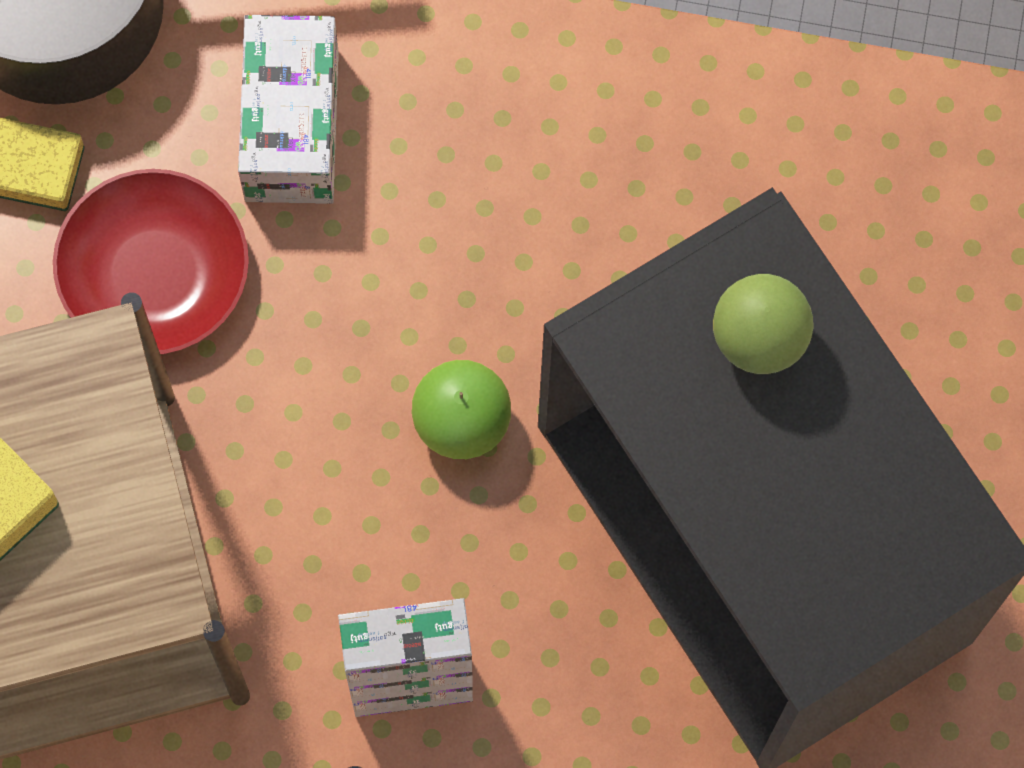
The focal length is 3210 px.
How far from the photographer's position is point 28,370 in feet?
7.18

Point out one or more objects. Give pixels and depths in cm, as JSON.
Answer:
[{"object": "box", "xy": [407, 657], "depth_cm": 219.7}, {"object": "bowl", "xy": [154, 253], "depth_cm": 246.3}]

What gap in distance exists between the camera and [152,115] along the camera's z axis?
2.50 metres

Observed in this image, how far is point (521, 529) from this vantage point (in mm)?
2411

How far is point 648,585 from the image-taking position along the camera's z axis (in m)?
2.39

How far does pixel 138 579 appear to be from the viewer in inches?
84.59

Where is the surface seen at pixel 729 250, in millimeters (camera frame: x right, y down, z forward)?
(148, -91, 2189)

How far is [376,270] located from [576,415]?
7.63 inches

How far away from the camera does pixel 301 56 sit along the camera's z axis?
2436 mm

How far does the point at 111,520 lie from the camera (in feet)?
7.08

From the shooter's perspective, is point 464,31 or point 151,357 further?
point 464,31

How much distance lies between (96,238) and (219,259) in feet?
0.32

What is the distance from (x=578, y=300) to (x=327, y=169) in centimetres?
21.9

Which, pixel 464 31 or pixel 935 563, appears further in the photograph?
pixel 464 31

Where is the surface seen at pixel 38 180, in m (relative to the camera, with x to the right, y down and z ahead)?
(-0.362, -0.156, 2.454)

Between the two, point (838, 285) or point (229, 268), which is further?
point (229, 268)

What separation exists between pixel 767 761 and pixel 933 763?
0.446 ft

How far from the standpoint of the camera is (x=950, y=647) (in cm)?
231.5
